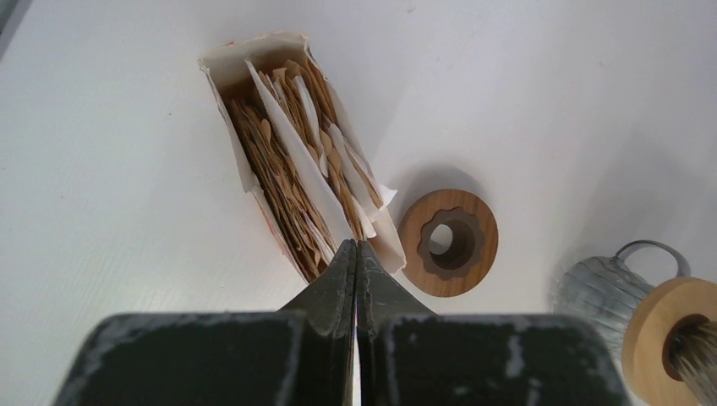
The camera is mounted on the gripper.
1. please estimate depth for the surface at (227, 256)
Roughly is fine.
0.30 metres.
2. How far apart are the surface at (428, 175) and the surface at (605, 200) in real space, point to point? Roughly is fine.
Close to 0.22 metres.
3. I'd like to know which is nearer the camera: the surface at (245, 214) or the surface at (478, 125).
That's the surface at (245, 214).
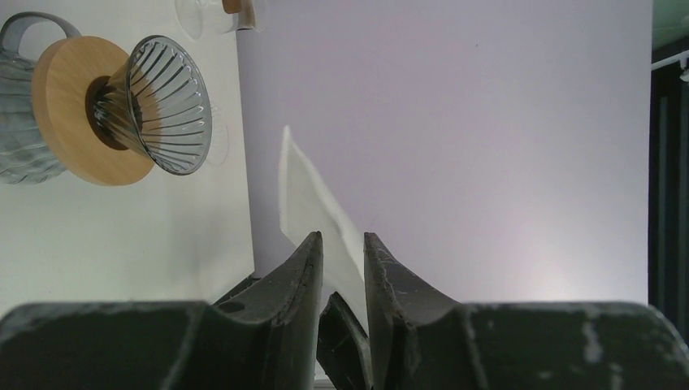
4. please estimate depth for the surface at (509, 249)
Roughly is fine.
0.84 metres.
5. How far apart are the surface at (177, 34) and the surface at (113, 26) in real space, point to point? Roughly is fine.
Close to 0.15 metres.
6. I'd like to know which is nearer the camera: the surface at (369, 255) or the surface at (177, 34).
That's the surface at (369, 255).
